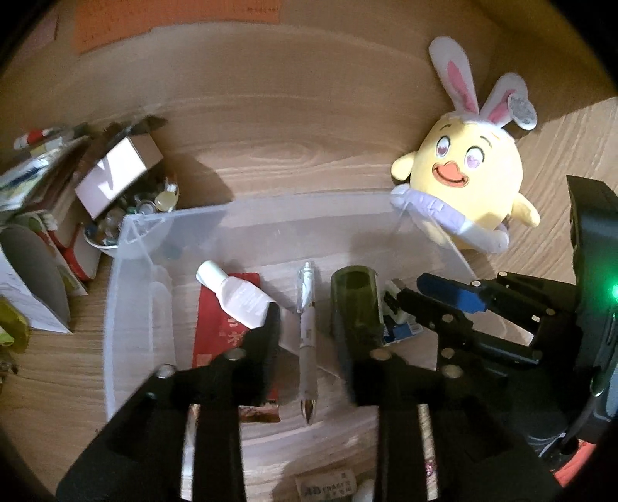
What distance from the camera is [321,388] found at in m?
0.159

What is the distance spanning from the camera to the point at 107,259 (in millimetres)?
188

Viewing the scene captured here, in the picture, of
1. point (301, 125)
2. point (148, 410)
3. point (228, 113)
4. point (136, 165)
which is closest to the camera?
point (148, 410)

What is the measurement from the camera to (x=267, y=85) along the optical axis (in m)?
0.195

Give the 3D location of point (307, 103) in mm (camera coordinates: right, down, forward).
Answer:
(-1, -159, 222)

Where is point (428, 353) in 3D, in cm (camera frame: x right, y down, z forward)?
(11.4, 9.8, 18.8)

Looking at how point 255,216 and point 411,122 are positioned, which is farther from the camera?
point 411,122

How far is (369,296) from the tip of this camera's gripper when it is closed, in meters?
0.061

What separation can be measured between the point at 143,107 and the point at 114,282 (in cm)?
17.6

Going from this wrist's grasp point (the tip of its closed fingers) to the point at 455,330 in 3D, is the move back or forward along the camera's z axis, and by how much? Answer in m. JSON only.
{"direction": "back", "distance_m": 0.028}

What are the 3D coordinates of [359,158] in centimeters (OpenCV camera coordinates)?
(6.9, -12.5, 30.2)

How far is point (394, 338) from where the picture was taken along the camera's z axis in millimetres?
184

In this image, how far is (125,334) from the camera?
0.097 metres

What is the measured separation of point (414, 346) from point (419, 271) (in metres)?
0.077

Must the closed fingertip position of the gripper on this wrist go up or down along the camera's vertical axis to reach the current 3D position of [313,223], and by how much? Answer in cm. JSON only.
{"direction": "up", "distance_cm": 5.8}

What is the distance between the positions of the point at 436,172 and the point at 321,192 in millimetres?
157

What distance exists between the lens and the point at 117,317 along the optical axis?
9.4 cm

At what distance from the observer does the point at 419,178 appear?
10.51 inches

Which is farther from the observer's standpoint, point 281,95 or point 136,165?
point 281,95

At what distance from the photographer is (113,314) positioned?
9.2 centimetres

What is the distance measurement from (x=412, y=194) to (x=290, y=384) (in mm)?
231

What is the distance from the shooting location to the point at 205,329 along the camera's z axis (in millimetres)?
161

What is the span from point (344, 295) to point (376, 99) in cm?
23.2

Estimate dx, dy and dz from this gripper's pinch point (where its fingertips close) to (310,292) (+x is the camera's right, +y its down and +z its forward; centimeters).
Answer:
(0.2, 0.0, 6.1)

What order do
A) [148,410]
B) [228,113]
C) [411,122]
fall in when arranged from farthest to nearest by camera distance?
[411,122] → [228,113] → [148,410]

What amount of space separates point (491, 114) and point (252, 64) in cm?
28.7
